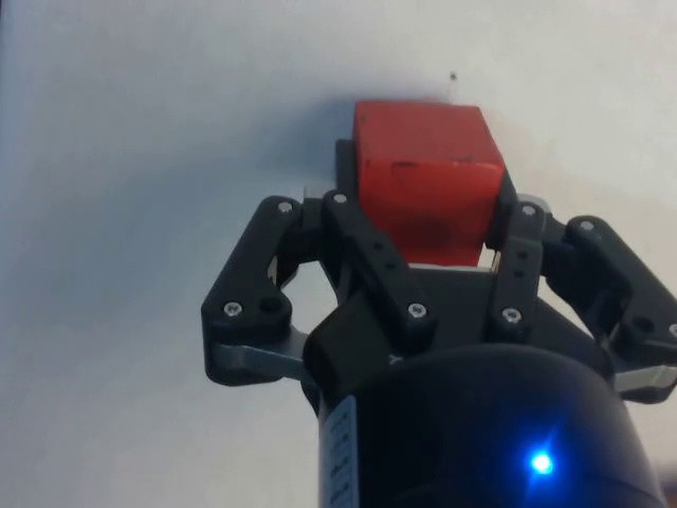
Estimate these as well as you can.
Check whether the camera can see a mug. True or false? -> false
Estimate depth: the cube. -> I'd say 19.7 cm.
